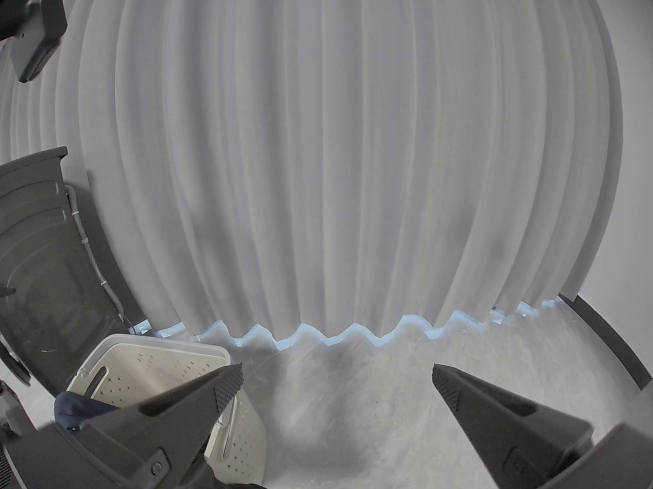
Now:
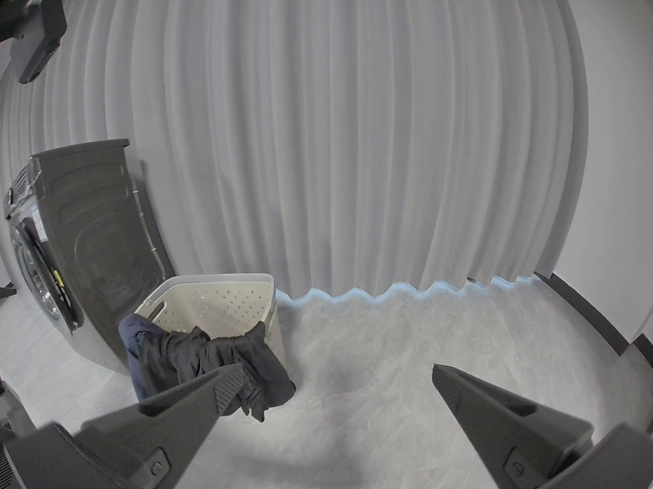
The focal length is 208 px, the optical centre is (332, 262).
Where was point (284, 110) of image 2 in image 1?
[254, 89]
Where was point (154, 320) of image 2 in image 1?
[93, 394]
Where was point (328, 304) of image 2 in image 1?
[322, 347]
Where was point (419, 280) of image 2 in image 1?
[437, 314]
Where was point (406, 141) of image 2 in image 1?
[433, 135]
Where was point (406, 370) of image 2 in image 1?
[420, 444]
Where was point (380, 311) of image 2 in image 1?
[388, 358]
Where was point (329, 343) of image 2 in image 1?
[322, 406]
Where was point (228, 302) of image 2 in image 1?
[181, 371]
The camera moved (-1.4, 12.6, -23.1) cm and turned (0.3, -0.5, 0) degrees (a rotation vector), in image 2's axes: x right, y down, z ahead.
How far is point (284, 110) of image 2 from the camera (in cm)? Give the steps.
Match in image 1: (254, 89)
Lens distortion: too large to triangulate
Depth by eye: about 61.5 cm
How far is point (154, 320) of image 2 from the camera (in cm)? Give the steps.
Match in image 1: (93, 394)
Lens distortion: too large to triangulate
Depth by eye: about 47.2 cm
